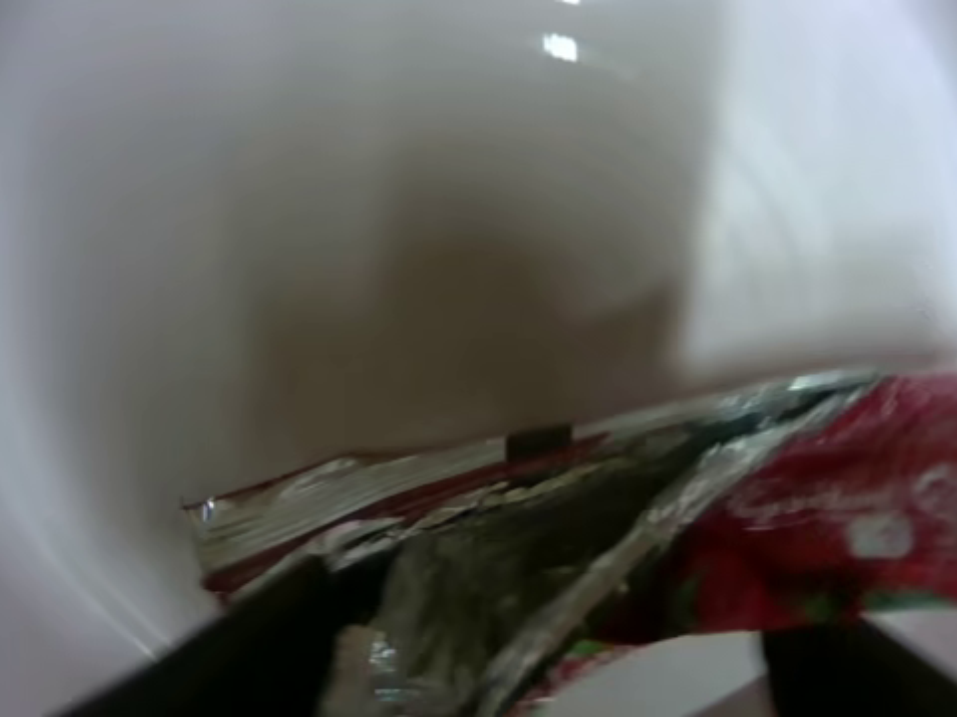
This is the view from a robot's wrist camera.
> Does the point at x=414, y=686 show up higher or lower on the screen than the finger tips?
Lower
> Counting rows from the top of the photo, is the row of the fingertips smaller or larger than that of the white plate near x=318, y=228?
Larger
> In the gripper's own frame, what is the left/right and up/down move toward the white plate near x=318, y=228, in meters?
Left 0.032m / up 0.049m
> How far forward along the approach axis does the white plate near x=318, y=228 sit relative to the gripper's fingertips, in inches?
Approx. 0.8in
